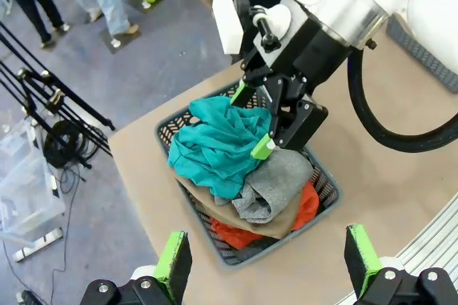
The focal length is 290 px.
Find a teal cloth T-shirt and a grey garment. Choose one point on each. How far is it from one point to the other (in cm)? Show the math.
Teal cloth T-shirt: at (210, 150), depth ≈ 39.8 cm
Grey garment: at (280, 178), depth ≈ 43.1 cm
Difference in the image plane ≈ 10.9 cm
Depth difference = 43.1 - 39.8 = 3.3 cm
Straight-line distance = sqrt(difference in the image plane^2 + depth difference^2) = sqrt(10.9^2 + 3.3^2) = 11.4 cm
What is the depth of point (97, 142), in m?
1.317
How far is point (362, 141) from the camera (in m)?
0.605
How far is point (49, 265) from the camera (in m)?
1.279
